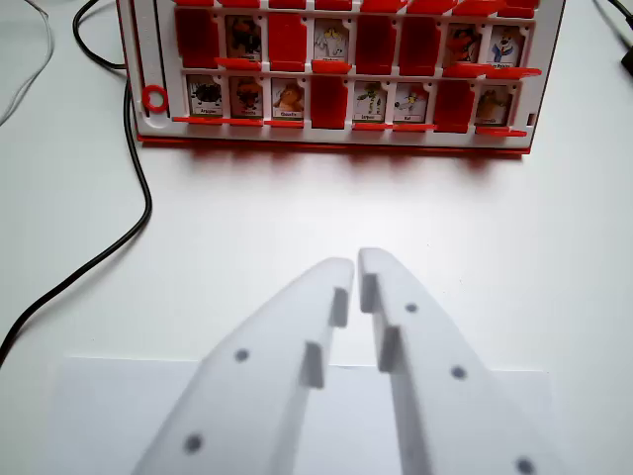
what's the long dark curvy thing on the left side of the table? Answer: a black cable
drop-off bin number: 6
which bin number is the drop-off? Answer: The drop-off is bin number 6.
What's the distance to point (192,47) from the camera position? Roughly is fine. Don't use digits. Answer: Twenty-four centimetres.
What's the 3D distance the white paper sheet at (109,406) to point (79,222)? Roughly is fine. Don't use digits. Answer: Thirteen centimetres.
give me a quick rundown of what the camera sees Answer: A red and white game board with flip-up picture cards sits at the top of a white table, some tiles up and some down. Black cables run along the left side and there's another at the top right. The gripper's pale fingers point in from the bottom, over a white sheet.
